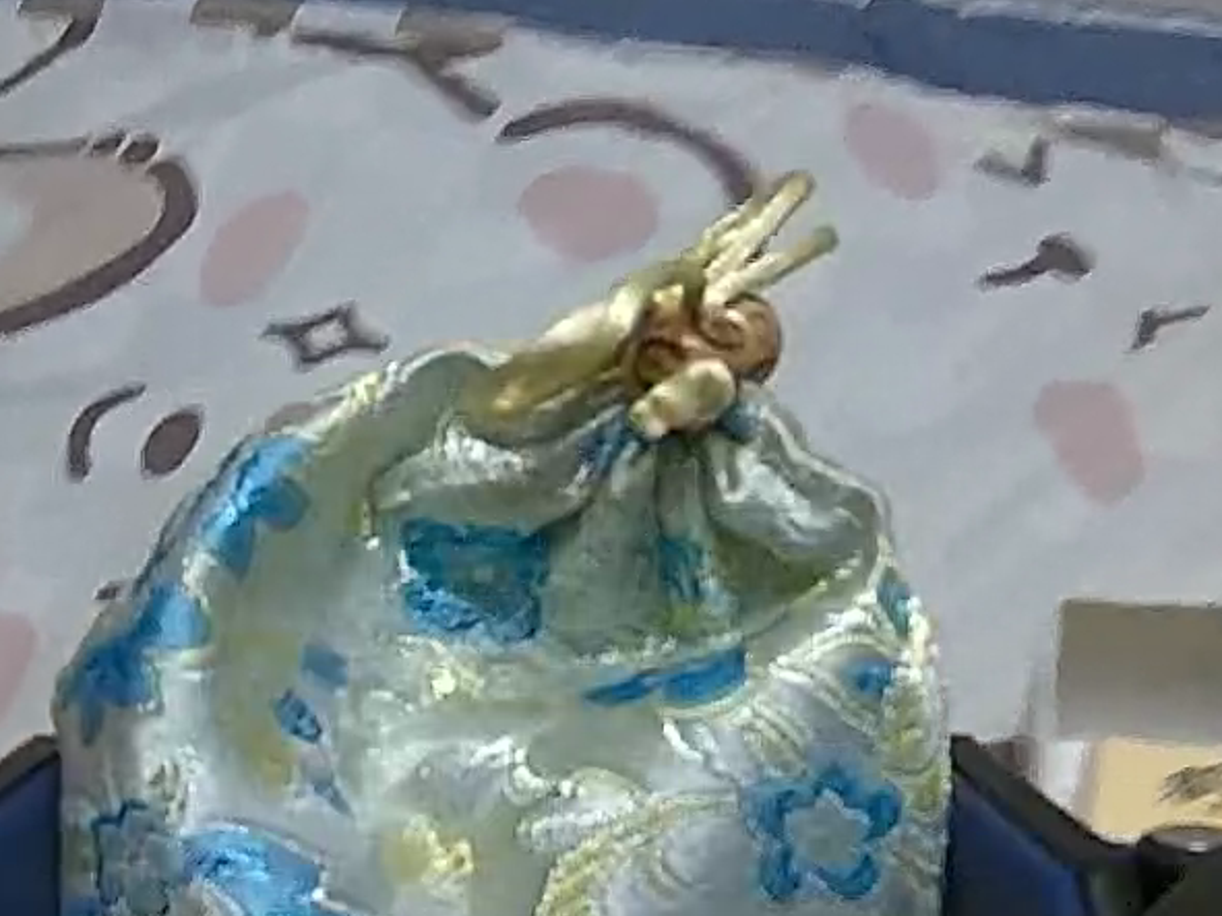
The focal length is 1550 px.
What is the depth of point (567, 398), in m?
0.129
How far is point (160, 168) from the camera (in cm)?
50.5
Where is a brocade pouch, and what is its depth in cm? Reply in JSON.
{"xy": [503, 768], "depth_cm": 11.4}
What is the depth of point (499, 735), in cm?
11.6
